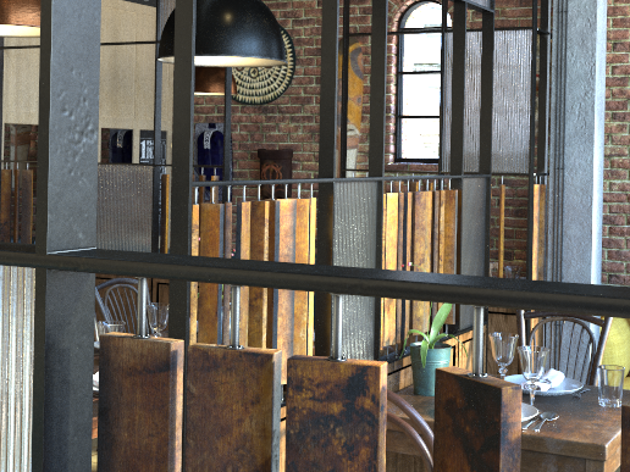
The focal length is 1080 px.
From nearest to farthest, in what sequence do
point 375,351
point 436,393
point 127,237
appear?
point 436,393 → point 375,351 → point 127,237

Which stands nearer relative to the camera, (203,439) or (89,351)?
(203,439)

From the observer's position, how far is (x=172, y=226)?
2483 mm

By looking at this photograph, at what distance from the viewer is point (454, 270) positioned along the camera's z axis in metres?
4.01

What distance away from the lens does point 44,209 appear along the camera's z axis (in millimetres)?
723

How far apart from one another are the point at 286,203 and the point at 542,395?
1191 mm

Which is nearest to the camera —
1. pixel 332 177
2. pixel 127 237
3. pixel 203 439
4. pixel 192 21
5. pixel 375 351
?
pixel 203 439

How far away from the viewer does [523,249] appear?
670 cm

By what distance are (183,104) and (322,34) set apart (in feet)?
2.51

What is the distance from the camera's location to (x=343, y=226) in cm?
321

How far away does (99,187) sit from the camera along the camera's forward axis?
602 cm

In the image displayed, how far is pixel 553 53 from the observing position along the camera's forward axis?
5.01m

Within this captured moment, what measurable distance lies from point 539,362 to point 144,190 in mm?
3127

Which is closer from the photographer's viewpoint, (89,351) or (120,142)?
(89,351)

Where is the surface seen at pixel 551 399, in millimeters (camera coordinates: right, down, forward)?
(757, 520, 3477)

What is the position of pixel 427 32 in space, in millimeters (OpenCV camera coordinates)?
(532, -963, 5018)

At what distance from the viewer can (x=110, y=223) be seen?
599 cm

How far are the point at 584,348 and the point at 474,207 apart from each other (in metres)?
1.20

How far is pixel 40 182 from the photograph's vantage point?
0.72m

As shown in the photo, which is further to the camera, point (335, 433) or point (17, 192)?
point (17, 192)

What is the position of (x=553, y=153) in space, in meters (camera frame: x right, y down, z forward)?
(1.12, -0.39, 5.04)

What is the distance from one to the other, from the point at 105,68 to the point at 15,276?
6.64m

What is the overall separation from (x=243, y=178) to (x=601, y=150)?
3.16 metres
